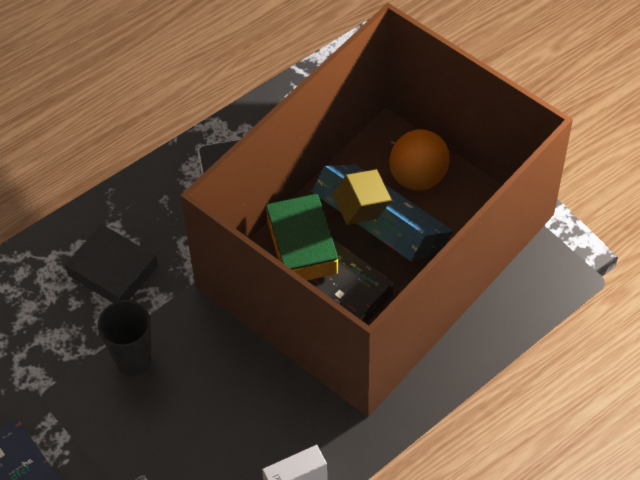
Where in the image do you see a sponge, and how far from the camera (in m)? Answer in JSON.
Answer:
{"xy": [303, 237], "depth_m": 2.054}

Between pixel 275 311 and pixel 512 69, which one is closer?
pixel 275 311

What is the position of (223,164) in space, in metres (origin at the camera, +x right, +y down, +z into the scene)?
(-0.120, -0.094, 1.961)

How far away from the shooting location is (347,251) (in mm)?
2091

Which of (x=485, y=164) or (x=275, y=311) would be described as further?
(x=485, y=164)

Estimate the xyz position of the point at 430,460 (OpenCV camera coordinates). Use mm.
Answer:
(185, 368, 2642)

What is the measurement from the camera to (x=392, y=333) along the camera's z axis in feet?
6.208

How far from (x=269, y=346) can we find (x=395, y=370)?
0.181 meters

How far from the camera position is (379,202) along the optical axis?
6.631 feet

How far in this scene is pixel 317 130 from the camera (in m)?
2.127

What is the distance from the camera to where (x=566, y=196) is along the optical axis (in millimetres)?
2920

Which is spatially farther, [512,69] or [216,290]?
[512,69]

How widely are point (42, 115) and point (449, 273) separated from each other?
133.3cm

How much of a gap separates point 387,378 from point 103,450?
36.9 centimetres

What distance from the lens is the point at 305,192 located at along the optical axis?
219.2cm

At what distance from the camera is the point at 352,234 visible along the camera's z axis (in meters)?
2.154

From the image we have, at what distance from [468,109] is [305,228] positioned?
0.907 ft

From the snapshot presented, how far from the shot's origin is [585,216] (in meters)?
2.896
